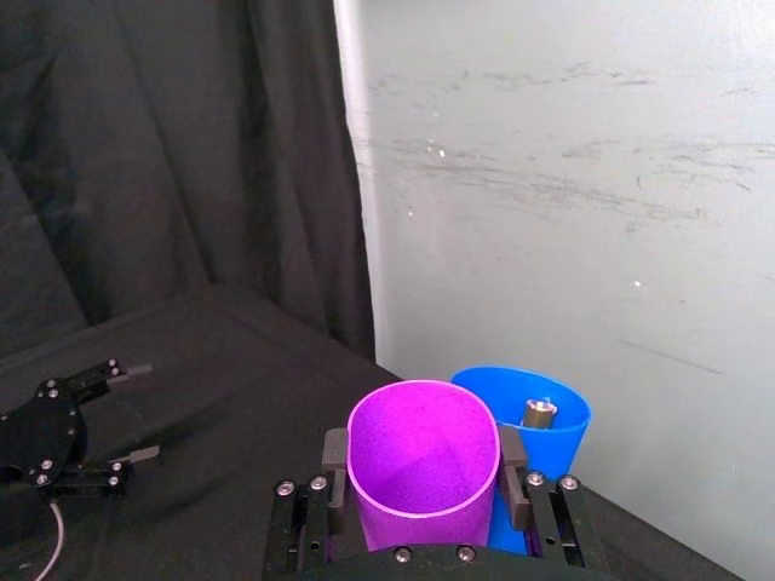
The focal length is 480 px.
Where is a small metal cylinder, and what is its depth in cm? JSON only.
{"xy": [539, 412], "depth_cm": 28.5}
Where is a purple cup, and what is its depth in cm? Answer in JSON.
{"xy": [424, 447], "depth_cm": 17.6}
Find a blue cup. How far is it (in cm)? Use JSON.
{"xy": [504, 387], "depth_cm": 31.5}
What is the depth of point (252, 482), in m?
0.424
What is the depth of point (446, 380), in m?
0.963
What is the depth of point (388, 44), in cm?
75.2
